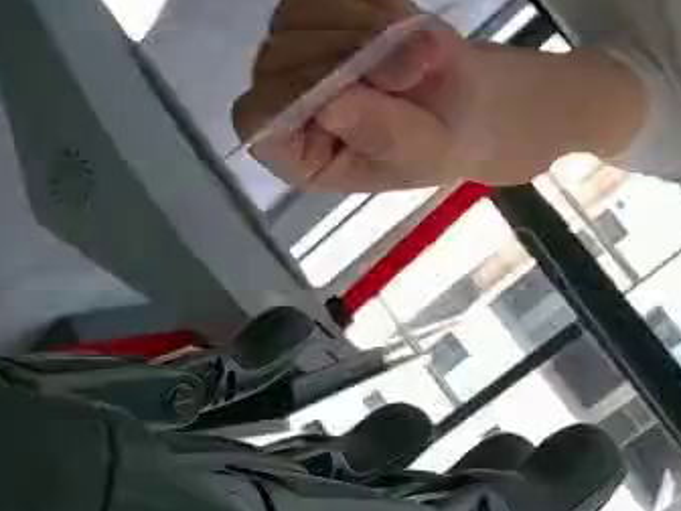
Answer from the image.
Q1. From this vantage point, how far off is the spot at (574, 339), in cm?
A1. 362.7 cm

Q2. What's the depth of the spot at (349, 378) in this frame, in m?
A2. 1.273 m

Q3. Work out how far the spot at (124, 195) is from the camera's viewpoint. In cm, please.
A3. 133.6 cm

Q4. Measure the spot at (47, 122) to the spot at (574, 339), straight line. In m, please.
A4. 2.715 m

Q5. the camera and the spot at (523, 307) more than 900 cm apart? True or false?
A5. False

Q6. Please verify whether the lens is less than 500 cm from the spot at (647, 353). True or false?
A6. True

